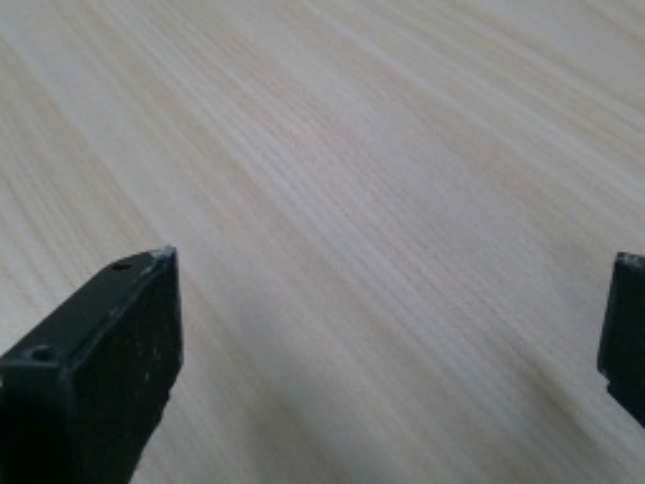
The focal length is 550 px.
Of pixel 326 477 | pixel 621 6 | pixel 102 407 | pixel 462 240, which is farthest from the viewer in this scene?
pixel 621 6

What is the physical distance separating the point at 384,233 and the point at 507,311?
35 millimetres

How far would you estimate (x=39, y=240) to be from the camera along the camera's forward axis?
0.144 metres

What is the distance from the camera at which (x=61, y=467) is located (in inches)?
2.58

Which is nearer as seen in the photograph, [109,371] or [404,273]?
[109,371]

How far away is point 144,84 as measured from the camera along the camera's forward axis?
166mm

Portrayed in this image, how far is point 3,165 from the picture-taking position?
156 millimetres

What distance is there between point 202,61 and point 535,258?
0.113 m

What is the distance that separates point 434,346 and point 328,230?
0.039 m

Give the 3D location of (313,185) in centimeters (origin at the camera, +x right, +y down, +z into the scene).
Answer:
(-0.2, -1.5, 14.6)

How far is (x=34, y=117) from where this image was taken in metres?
0.164

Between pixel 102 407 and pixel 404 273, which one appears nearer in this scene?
pixel 102 407

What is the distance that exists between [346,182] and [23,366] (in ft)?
0.318

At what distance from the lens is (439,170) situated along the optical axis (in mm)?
145

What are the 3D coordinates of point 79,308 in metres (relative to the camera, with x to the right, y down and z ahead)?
(-0.032, 0.009, 0.074)

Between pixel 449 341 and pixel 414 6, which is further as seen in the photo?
pixel 414 6

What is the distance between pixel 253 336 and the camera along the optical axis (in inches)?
5.06

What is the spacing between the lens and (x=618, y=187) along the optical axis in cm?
13.9

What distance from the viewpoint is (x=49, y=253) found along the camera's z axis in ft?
0.468

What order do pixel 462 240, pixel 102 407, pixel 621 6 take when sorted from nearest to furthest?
pixel 102 407 → pixel 462 240 → pixel 621 6

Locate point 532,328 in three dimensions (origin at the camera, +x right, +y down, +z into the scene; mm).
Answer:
(48, 20, 124)

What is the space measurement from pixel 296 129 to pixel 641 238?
9.4 cm

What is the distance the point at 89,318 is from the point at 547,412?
0.094 meters
